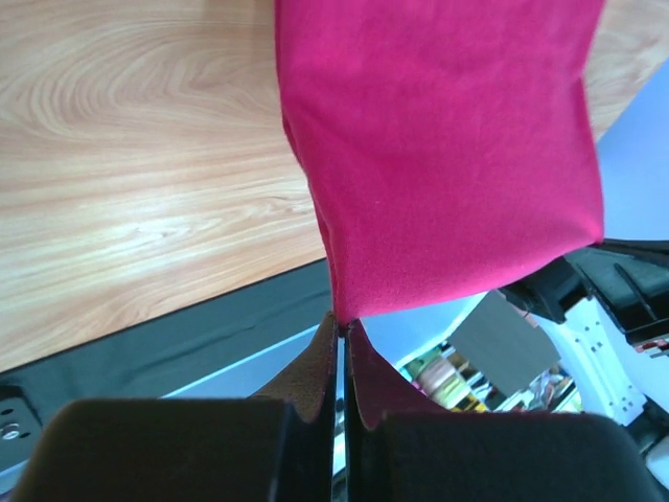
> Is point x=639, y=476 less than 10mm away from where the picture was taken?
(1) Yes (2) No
2
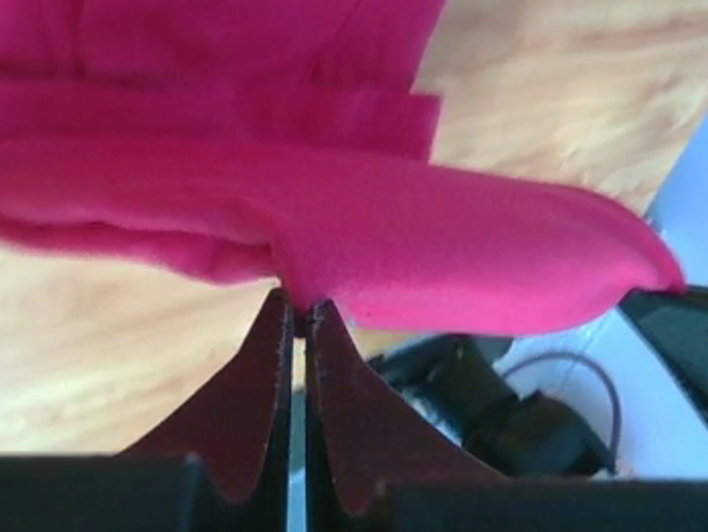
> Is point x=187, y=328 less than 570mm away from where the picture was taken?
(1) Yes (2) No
1
